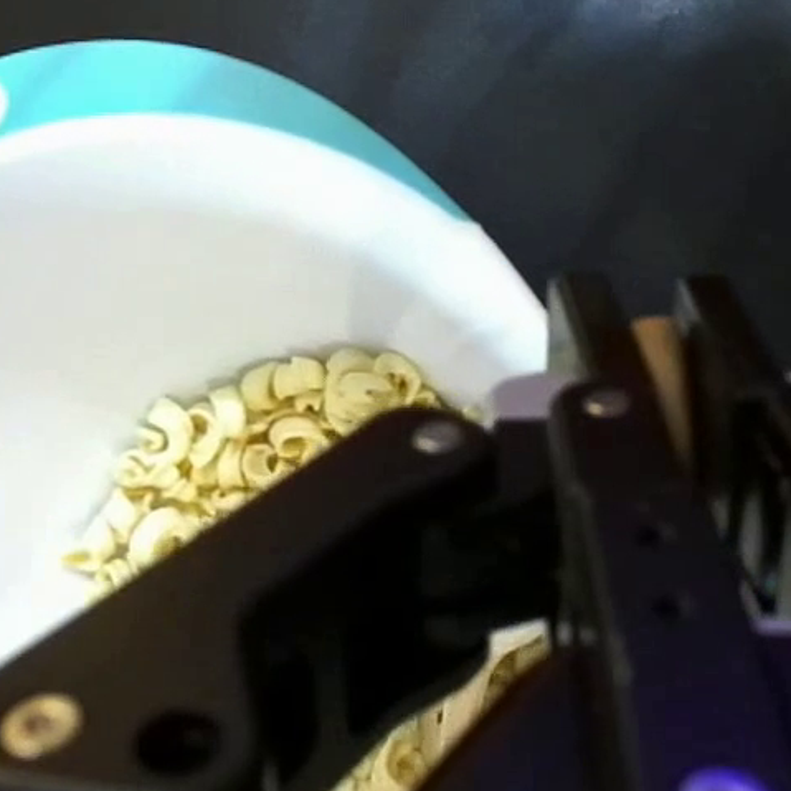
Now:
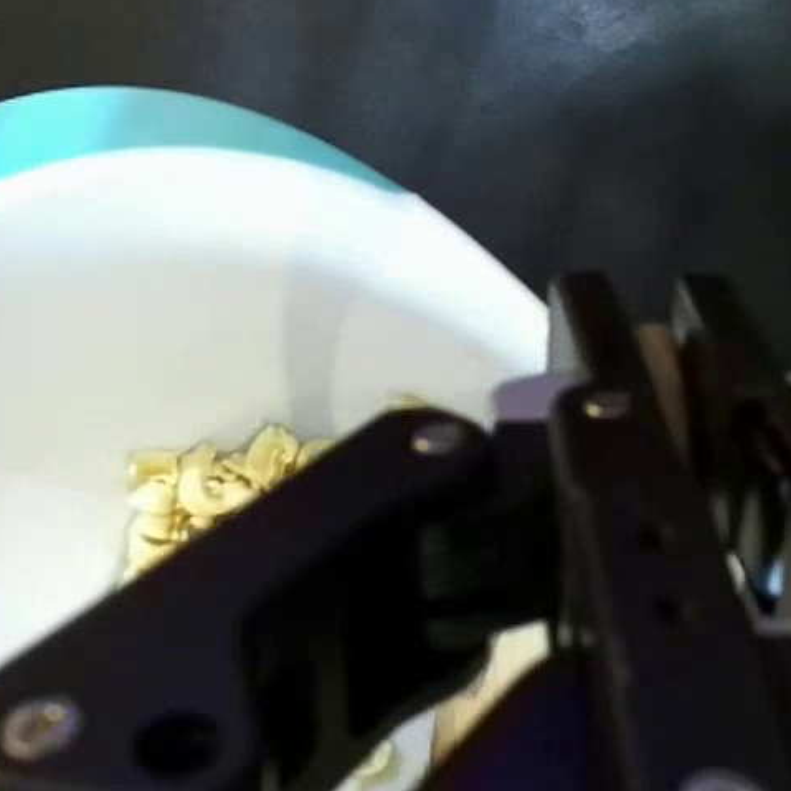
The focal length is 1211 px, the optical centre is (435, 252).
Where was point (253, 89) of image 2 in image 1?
[326, 55]
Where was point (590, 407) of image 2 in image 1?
on the gripper
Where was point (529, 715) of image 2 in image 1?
on the gripper
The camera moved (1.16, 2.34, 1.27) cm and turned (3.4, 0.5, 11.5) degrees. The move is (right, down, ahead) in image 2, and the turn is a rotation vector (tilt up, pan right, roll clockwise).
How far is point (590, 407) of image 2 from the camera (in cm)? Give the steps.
Match in image 1: it moves with the camera, so can't triangulate
Depth ≈ 12.1 cm
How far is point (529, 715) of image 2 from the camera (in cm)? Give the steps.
Match in image 1: it moves with the camera, so can't triangulate
Depth ≈ 8.9 cm
